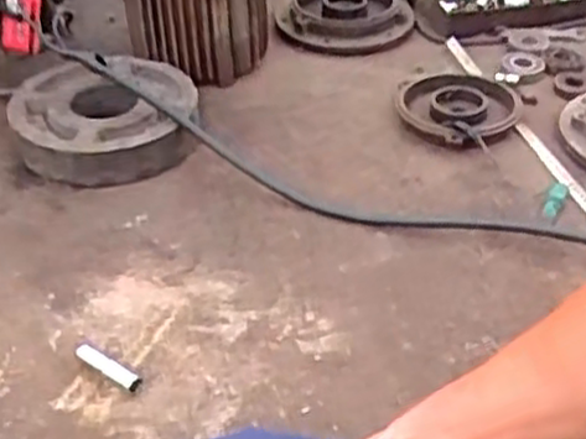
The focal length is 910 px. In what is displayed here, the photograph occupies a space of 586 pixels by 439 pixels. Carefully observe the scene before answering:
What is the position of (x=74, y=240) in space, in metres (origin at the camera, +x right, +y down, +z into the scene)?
(-0.260, 0.025, 1.124)

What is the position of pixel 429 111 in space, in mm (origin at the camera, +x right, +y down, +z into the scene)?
(187, -148, 1229)

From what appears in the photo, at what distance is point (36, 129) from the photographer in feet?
3.96

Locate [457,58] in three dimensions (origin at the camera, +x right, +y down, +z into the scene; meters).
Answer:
(0.250, -0.245, 1.358)

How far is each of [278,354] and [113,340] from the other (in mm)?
177

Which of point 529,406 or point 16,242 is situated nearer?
point 529,406

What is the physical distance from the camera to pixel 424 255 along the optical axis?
1.07m

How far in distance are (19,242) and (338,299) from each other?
397mm

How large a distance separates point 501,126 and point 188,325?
511mm

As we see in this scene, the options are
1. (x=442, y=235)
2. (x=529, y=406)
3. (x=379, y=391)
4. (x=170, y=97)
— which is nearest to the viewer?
(x=529, y=406)

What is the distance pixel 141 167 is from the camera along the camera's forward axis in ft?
3.89

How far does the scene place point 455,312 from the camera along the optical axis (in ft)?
3.26

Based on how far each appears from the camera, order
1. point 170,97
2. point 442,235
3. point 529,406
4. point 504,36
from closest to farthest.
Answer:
point 529,406, point 442,235, point 170,97, point 504,36

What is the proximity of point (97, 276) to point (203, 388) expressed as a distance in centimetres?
22.5

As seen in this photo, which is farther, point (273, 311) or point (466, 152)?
point (466, 152)

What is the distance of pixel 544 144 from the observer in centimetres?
120.2

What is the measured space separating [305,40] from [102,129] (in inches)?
14.05

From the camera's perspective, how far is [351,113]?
1.25 meters

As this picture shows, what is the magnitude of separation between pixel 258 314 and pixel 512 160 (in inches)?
16.40

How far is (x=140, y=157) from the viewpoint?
3.874 ft

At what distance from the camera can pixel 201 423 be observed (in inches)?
35.55

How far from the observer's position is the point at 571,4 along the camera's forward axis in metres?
1.41

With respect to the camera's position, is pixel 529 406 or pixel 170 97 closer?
pixel 529 406
